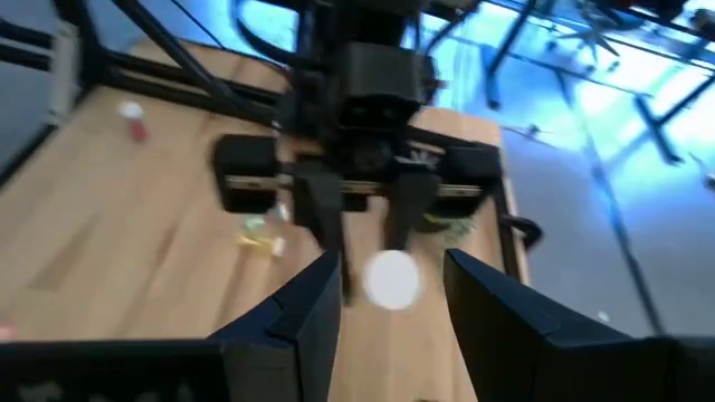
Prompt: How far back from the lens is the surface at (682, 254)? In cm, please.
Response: 204 cm.

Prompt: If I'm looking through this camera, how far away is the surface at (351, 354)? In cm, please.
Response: 46 cm.

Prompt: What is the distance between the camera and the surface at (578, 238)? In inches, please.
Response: 76 in.

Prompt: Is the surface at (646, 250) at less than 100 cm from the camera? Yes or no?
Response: No.

